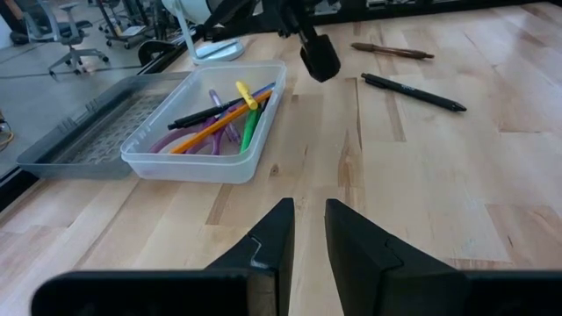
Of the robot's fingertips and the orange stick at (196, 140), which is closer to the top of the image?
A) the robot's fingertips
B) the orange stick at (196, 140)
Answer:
B
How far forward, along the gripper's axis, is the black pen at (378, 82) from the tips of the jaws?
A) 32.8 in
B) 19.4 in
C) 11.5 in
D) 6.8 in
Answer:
C
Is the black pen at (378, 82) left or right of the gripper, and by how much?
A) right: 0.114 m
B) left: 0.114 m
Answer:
A
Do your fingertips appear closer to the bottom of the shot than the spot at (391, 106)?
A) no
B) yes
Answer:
B
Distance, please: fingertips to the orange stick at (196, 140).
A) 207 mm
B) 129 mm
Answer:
A
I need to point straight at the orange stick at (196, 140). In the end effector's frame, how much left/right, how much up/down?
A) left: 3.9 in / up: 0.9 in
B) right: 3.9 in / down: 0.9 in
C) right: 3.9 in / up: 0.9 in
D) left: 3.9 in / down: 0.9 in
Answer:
D
